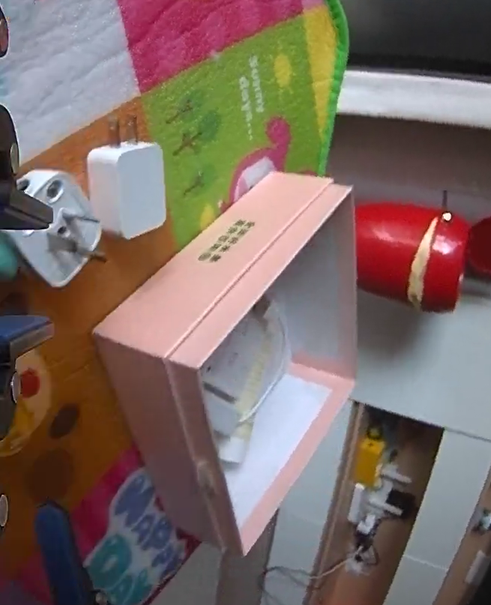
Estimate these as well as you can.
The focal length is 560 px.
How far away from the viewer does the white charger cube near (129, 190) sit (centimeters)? The white charger cube near (129, 190) appears at a camera distance of 26.2 centimetres.
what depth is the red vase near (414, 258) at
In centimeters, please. From the look of it, the red vase near (414, 258) is 125.5 centimetres from the camera.
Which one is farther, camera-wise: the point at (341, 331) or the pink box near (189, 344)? Looking at the point at (341, 331) and the pink box near (189, 344), the one further back is the point at (341, 331).
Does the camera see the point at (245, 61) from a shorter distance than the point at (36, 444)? no
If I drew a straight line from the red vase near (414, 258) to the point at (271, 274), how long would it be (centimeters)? A string stretched from the red vase near (414, 258) to the point at (271, 274) would measure 101.9 centimetres.
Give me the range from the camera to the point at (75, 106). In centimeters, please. The distance between the lens and the point at (75, 106) is 24.5 centimetres.
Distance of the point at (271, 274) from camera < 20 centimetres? no
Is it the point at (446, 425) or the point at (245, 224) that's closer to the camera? Between the point at (446, 425) and the point at (245, 224), the lens is nearest to the point at (245, 224).
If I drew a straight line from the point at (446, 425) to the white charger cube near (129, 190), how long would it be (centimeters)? Going straight from the point at (446, 425) to the white charger cube near (129, 190) covers 172.1 centimetres.
